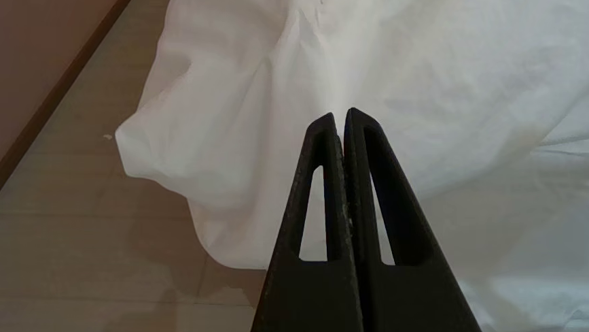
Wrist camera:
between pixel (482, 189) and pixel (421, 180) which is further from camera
pixel (482, 189)

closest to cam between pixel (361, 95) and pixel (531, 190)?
That would be pixel (361, 95).

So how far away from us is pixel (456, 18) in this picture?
Pixel (456, 18) sits about 28.7 centimeters away.

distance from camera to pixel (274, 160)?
27.7 centimeters from the camera.

